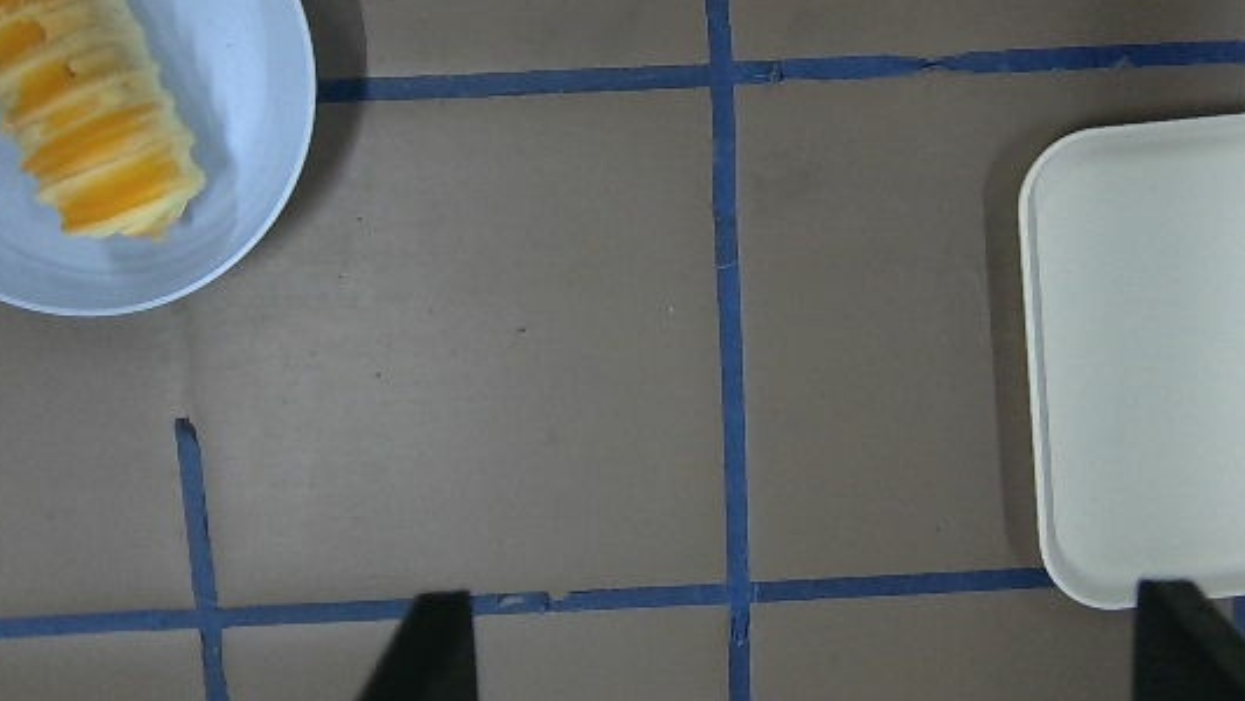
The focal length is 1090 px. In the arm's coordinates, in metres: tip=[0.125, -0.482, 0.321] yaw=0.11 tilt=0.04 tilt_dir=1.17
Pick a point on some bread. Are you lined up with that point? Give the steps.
Bread: pixel (71, 54)
Going straight down, the gripper lands at: (731, 293)
Error right in the image: about -0.259 m
Error up in the image: about 0.108 m
Image right, in the arm's axes = (cos(yaw), sin(yaw)) = (cos(0.11), sin(0.11)) = (0.994, 0.110)
Image up, in the arm's axes = (-sin(yaw), cos(yaw)) = (-0.110, 0.994)
Move = error right * image right + error up * image up = -0.259 * (0.994, 0.110) + 0.108 * (-0.110, 0.994) = (-0.269, 0.079) m
Goal = tip + move = (0.125, -0.482) + (-0.269, 0.079) = (-0.144, -0.403) m
Distance to move = sqrt((-0.269)^2 + 0.079^2) = 0.280 m
Lined up (within 0.02 m)? 0.280 >= 0.02, so no
